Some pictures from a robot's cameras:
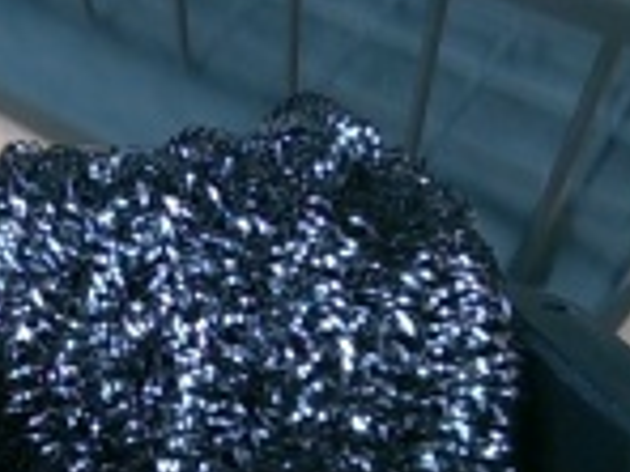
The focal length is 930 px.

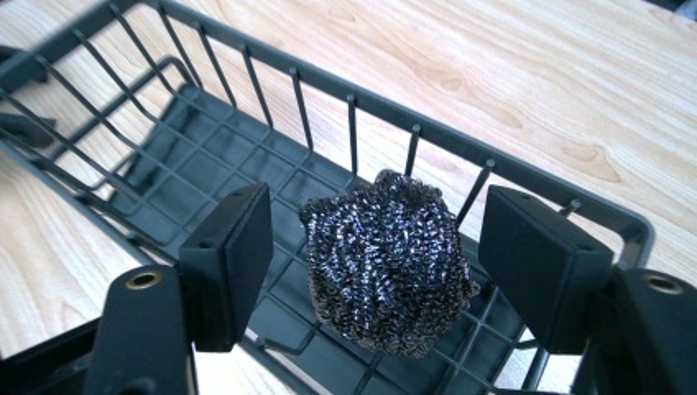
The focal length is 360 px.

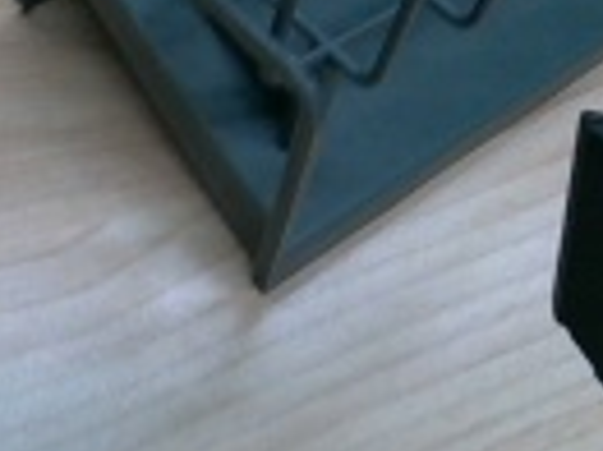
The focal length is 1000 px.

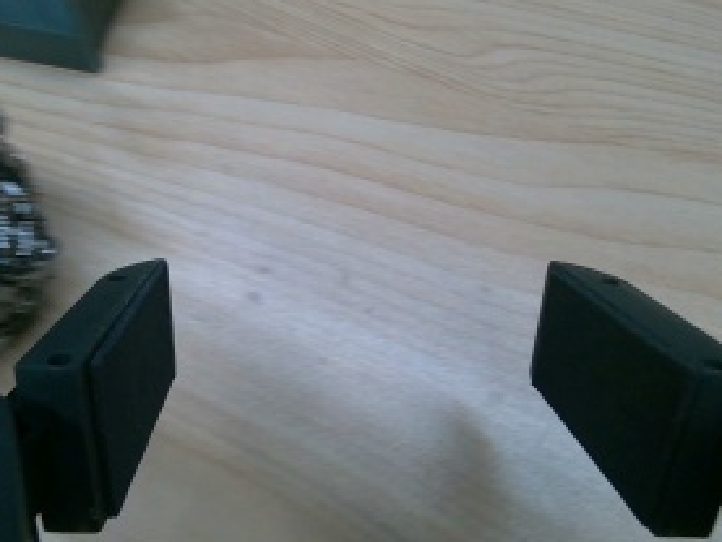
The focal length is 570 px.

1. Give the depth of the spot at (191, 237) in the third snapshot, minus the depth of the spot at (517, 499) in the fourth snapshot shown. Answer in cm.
9.5
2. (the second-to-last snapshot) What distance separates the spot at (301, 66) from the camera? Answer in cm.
17.9
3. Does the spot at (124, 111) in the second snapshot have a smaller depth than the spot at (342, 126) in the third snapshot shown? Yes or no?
No
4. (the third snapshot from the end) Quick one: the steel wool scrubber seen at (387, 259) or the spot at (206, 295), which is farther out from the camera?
steel wool scrubber seen at (387, 259)
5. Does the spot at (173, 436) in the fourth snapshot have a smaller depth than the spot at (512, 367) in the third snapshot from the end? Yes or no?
Yes
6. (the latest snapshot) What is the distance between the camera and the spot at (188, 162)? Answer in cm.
15.2
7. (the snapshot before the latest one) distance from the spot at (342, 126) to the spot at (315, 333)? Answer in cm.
4.3
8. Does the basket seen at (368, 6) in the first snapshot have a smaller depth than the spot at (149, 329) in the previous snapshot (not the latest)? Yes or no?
No
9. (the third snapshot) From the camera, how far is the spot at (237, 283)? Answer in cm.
20.9
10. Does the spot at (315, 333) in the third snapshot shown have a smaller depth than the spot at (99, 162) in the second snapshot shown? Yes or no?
Yes
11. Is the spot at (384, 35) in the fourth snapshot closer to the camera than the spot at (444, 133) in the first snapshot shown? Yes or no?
Yes
